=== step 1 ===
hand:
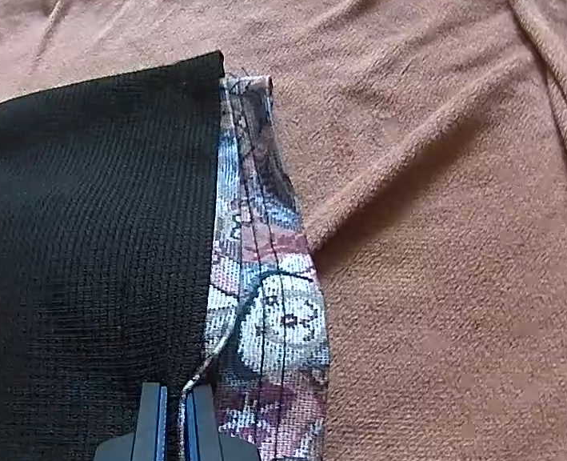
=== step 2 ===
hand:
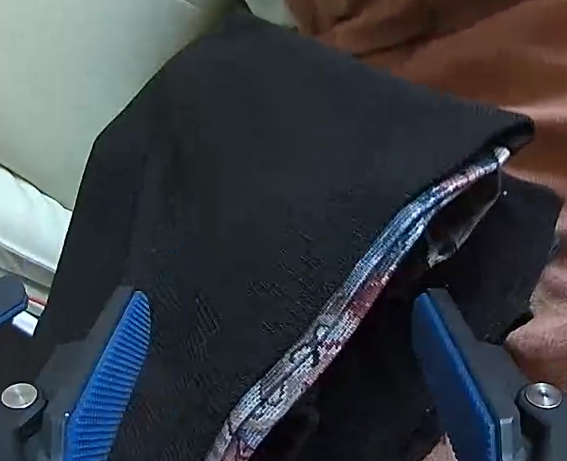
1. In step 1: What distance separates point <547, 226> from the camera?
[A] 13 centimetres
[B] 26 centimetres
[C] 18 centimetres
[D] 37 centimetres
[C] 18 centimetres
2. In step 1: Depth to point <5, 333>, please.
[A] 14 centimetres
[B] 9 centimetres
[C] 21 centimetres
[A] 14 centimetres
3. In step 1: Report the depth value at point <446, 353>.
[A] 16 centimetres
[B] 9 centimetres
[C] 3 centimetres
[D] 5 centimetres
[A] 16 centimetres
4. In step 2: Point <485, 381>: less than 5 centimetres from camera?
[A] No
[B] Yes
[A] No
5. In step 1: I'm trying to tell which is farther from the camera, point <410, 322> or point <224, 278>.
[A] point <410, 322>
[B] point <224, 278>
[A] point <410, 322>
